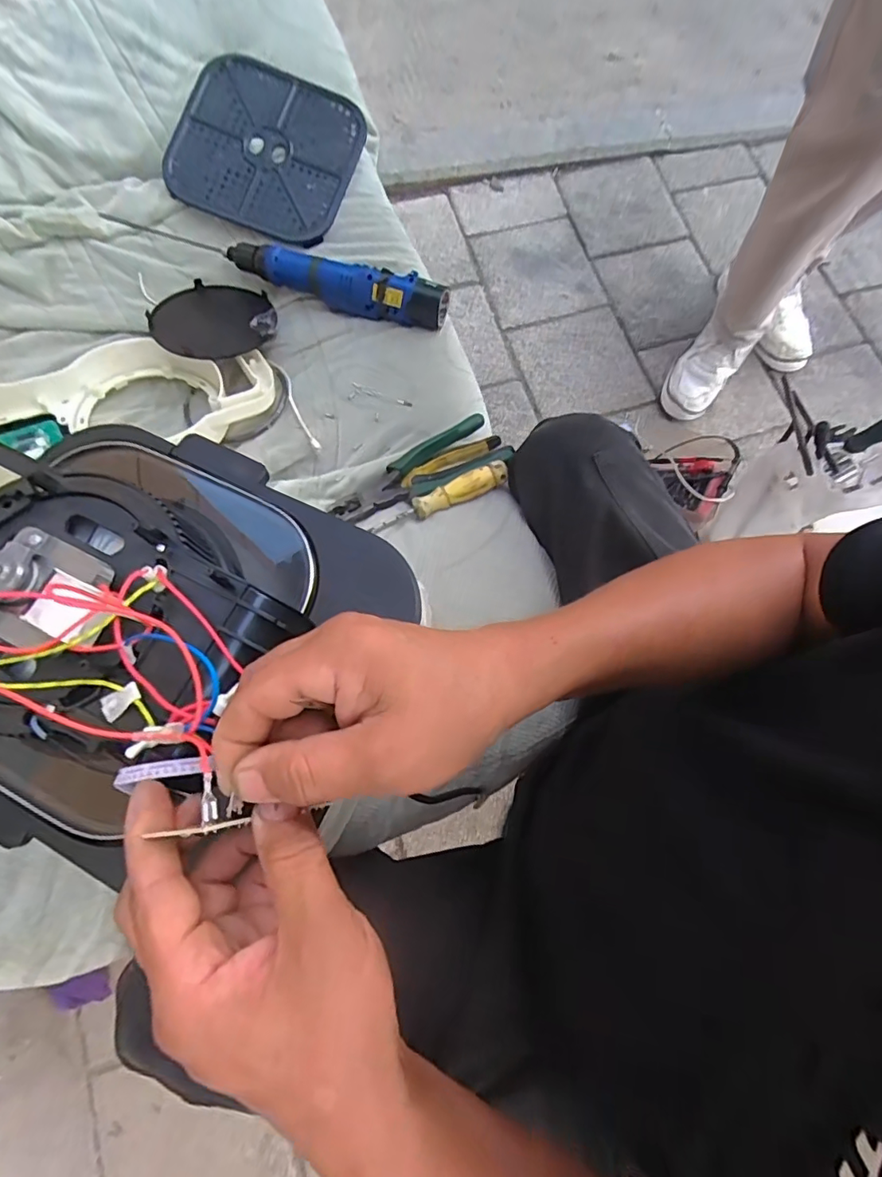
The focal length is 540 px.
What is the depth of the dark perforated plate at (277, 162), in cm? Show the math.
Edge pixels: (181, 114), (349, 185)
Physical size ≈ 22.4 cm
Size in pixels = √((349 − 181)² + (185 − 114)²) = 182 px
Depth = focal length × physical size / size in pixels = 540 × 22.4 / 182 = 66.5 cm
